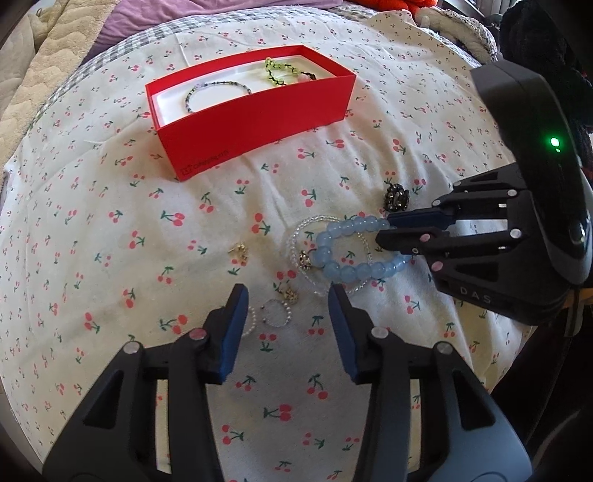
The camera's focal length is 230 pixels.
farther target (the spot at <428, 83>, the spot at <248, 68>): the spot at <428, 83>
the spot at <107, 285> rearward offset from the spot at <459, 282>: 38 millimetres
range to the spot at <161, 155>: 176 millimetres
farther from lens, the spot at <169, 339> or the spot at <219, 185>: the spot at <219, 185>
